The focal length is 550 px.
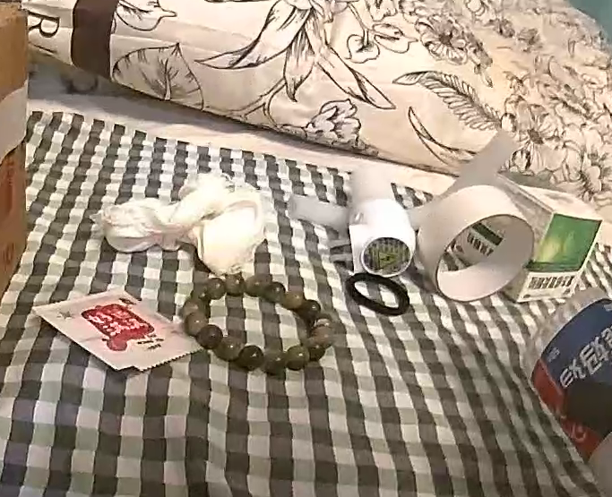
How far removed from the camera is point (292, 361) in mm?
262

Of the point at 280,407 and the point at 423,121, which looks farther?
the point at 423,121

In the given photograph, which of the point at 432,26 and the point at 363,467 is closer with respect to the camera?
the point at 363,467

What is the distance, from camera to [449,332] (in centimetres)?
33.2

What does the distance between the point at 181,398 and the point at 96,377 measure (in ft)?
0.13

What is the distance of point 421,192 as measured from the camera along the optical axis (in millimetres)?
508

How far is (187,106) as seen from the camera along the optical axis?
1.877 ft

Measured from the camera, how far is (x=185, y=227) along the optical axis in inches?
11.97

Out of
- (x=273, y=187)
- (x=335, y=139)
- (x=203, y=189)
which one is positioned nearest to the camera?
(x=203, y=189)

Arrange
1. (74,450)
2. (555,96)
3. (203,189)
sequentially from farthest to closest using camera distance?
(555,96) > (203,189) > (74,450)

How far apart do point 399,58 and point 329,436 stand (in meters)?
0.41

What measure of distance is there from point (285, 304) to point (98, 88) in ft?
1.29

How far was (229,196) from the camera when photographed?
1.061ft

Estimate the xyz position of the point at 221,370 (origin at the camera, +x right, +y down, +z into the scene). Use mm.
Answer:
(-39, 57, 250)

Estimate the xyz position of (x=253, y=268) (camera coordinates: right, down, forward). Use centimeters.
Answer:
(-3.2, 1.2, 33.8)

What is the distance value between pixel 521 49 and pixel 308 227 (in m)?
0.49

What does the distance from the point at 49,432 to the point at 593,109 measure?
73.2 centimetres

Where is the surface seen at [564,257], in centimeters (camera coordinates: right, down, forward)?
(20.2, -0.5, 39.7)

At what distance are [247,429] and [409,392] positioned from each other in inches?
3.66

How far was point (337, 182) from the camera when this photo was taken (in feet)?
1.54

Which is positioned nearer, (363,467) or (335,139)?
(363,467)

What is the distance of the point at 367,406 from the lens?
0.842 feet

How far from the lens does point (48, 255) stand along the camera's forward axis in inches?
11.65
